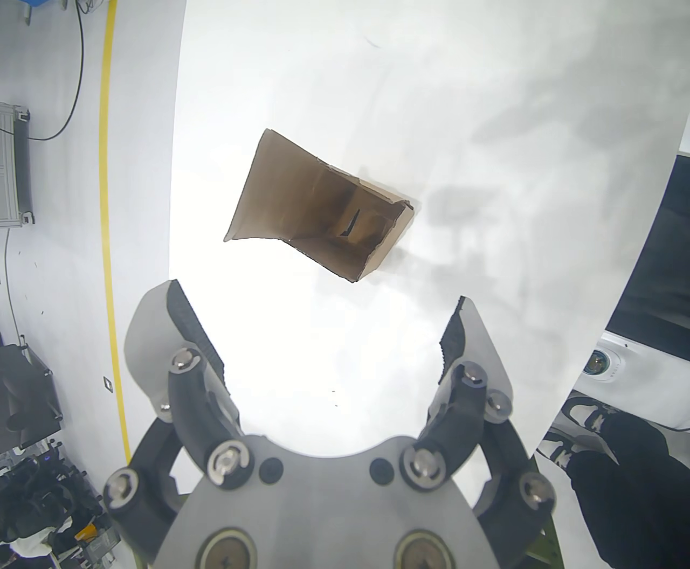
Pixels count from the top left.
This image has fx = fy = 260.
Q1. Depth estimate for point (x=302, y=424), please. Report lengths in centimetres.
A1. Its depth is about 41.2 cm.

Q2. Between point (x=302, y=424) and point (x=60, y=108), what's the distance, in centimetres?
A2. approx 266.1 cm

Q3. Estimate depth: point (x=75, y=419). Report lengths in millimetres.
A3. Estimated at 2687 mm.

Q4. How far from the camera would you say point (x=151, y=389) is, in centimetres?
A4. Its depth is about 7.4 cm.

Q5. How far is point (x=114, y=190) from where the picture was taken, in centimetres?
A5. 151.3 cm, roughly.

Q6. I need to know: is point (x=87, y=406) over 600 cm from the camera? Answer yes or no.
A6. No

